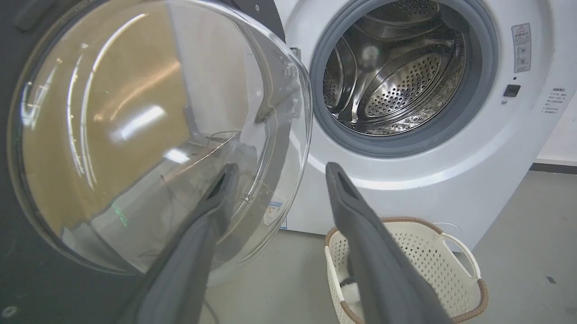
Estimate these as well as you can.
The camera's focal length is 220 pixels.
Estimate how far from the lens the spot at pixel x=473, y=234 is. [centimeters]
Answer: The spot at pixel x=473, y=234 sits about 56.0 centimeters away.
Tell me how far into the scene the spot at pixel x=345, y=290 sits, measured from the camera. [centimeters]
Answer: Depth: 51.2 centimeters.
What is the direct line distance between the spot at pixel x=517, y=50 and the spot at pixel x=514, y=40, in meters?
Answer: They're about 0.020 meters apart.
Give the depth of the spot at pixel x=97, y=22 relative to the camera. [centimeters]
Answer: Its depth is about 15.2 centimeters.
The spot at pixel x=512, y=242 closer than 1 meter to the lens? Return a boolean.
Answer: true
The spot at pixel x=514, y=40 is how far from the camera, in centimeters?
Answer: Maybe 34.6 centimeters.
